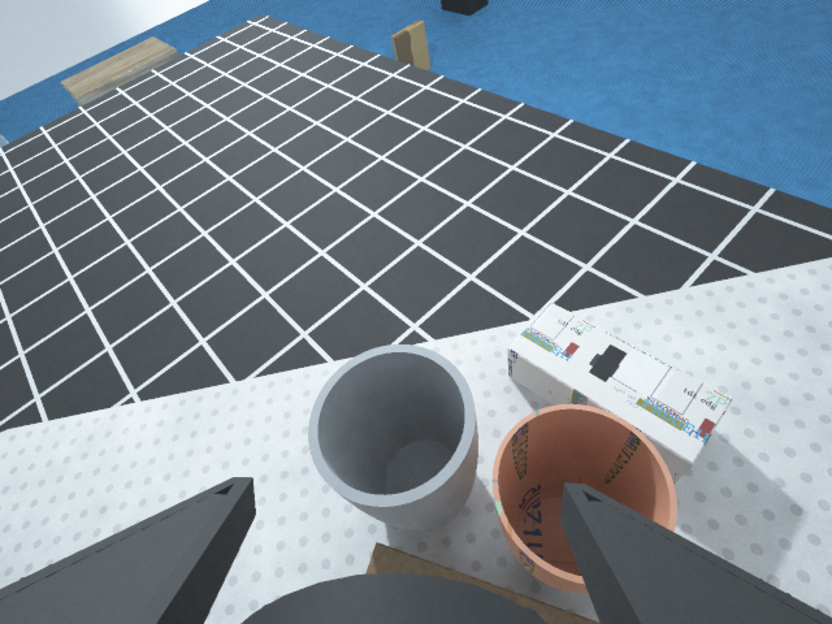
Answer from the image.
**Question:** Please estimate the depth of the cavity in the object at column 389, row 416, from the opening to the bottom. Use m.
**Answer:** 0.084 m

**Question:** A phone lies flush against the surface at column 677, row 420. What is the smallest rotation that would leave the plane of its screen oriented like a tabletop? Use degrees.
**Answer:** 0°

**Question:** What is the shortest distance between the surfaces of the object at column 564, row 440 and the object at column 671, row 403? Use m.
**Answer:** 0.030 m

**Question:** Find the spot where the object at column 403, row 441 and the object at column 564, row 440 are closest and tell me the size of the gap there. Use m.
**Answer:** 0.010 m

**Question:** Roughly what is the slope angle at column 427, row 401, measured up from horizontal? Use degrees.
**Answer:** 84°

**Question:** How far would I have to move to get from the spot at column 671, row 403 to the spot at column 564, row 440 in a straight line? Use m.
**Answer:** 0.067 m

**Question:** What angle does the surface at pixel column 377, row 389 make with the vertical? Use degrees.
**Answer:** 3°

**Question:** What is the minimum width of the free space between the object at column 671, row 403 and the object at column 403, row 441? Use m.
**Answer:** 0.048 m

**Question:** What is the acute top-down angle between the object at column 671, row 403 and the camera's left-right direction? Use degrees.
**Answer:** 43°

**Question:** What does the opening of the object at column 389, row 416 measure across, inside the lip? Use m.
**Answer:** 0.060 m

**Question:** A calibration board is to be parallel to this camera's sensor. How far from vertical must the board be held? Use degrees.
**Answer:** 52°

